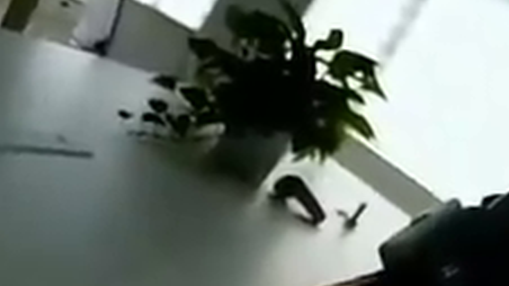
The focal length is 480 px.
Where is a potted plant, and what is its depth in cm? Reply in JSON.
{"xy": [278, 91], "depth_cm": 90.1}
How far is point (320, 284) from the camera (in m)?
0.669
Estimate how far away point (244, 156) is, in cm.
94.1
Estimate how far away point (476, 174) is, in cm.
220.2
